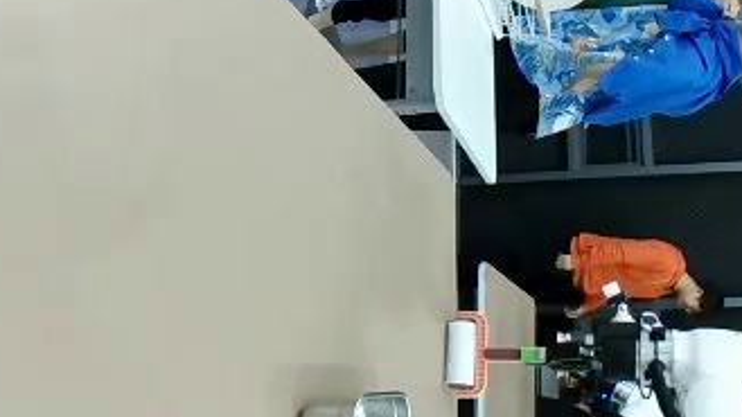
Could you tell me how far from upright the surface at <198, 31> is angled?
90°

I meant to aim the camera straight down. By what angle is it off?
73°

